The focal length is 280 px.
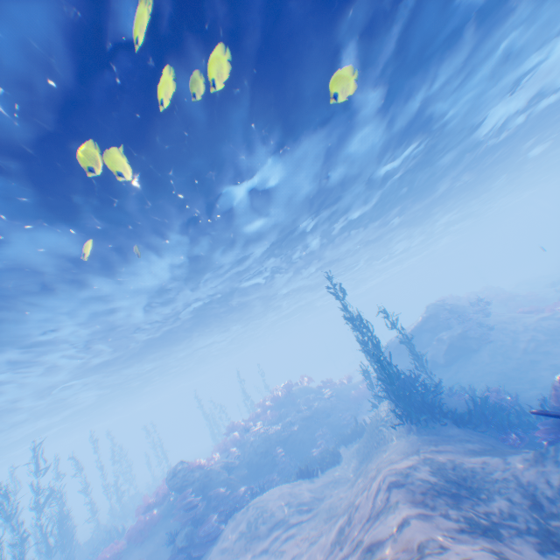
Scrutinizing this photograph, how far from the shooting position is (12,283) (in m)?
10.1

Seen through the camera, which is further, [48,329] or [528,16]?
[48,329]

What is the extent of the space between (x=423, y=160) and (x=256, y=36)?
1418 centimetres

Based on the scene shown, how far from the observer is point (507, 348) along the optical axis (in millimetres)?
17016

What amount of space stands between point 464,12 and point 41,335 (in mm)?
22040

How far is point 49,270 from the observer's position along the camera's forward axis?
34.2ft

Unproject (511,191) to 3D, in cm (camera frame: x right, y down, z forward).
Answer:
(3355, -1288, 4059)

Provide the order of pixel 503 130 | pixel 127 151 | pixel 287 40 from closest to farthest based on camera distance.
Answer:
1. pixel 287 40
2. pixel 127 151
3. pixel 503 130

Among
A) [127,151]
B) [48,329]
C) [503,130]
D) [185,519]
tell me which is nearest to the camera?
[127,151]

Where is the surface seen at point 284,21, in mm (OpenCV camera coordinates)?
(113, -6071, 6574)

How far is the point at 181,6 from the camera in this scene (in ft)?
18.0

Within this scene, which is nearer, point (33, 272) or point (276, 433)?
point (33, 272)

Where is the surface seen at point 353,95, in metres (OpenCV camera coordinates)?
(2.56, -6.37, 9.69)

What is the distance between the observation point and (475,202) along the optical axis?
118 feet

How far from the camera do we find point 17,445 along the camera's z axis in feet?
127

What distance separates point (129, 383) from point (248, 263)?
94.2 ft

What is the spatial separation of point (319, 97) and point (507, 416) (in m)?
12.9

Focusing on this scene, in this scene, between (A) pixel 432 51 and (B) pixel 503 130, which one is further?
(B) pixel 503 130

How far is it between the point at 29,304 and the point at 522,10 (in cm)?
2171

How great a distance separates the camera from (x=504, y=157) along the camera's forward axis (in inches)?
952

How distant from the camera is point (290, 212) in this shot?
1512 centimetres

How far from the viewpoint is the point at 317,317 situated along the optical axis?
242 ft

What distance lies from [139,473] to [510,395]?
67.9m
